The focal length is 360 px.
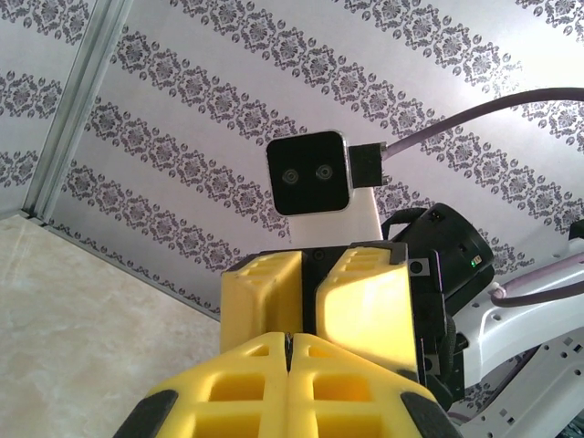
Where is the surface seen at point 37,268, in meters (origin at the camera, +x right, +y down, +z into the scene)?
(-0.373, 0.070, 0.534)

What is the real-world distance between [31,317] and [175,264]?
29.4 cm

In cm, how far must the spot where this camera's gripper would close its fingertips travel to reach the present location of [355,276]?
3.1

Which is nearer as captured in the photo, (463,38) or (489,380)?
(463,38)

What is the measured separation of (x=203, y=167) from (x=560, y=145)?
64.3cm

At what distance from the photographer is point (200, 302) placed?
743 mm

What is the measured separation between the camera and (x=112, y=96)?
652 mm

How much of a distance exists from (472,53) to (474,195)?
24.5cm

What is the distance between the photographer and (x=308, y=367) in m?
0.073

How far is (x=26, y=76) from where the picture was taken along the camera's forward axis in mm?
538

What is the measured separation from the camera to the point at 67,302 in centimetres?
50.6

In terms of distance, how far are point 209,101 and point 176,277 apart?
35.3 centimetres

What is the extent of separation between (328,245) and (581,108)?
2.196 feet

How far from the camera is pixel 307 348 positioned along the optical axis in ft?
0.270

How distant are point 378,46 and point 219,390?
64.9cm

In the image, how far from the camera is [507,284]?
1.006 ft

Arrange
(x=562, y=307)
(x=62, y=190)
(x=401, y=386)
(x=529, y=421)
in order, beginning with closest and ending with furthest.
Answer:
(x=401, y=386)
(x=562, y=307)
(x=529, y=421)
(x=62, y=190)

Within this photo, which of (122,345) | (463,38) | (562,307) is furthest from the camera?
(463,38)

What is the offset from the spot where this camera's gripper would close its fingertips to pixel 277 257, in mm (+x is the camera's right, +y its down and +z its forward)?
(-4, -19, 60)

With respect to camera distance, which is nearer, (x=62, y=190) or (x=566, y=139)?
(x=566, y=139)

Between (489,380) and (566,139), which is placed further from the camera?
(489,380)

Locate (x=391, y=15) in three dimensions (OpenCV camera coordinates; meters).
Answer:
(0.175, -0.342, 0.591)

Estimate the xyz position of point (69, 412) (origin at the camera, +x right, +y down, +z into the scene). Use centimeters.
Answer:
(-22.7, 20.1, 37.3)

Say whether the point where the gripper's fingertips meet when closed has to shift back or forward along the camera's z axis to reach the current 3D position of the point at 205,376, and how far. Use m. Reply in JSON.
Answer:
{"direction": "back", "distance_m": 0.024}

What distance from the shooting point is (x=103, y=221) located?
0.714 m

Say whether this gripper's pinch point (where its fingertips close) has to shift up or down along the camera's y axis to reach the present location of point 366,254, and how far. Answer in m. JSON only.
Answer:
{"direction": "up", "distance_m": 0.021}

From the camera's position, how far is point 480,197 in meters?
0.658
